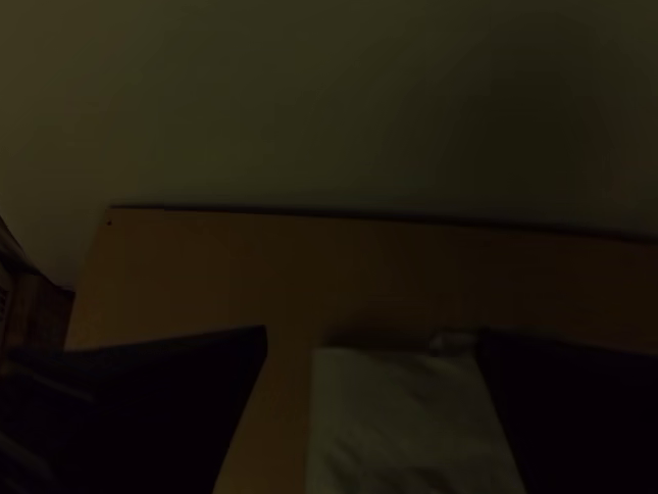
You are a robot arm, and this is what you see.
Depth of the spot at pixel (315, 127) from the viewer?
A: 211 millimeters
B: 388 millimeters
B
Compare the depth of the spot at pixel (318, 191) and the spot at pixel (350, 463); which is closer to the camera?
A: the spot at pixel (350, 463)
B: the spot at pixel (318, 191)
A
Tell me the distance between the spot at pixel (350, 463) and the spot at pixel (318, 191).
A: 623 millimeters
B: 342 millimeters
B
Estimate the distance between the camera and the spot at pixel (252, 437).
A: 329 millimeters
B: 467 millimeters
A
Which sits in front relative to the camera, the spot at pixel (482, 405) or the spot at pixel (111, 63)?
A: the spot at pixel (482, 405)
B: the spot at pixel (111, 63)
B
Depth of the spot at pixel (411, 210) from the viewer?
A: 508 millimeters
B: 350 millimeters
A
Between the spot at pixel (482, 405) and the spot at pixel (252, 437), how far is it?
A: 1049 millimeters
B: 259 millimeters
C: 413 millimeters
D: 658 millimeters
B
dist the spot at pixel (411, 210) to the spot at pixel (111, 63)?
A: 1545 millimeters
B: 832 millimeters
C: 448 millimeters
C
